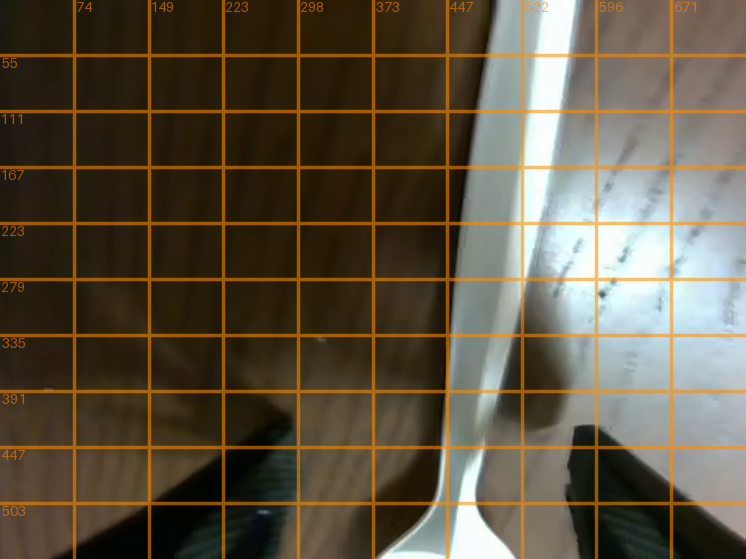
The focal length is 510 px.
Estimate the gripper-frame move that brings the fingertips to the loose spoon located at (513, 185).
Roughly 1.2 centimeters right, 5.3 centimeters up and 0.0 centimeters back.
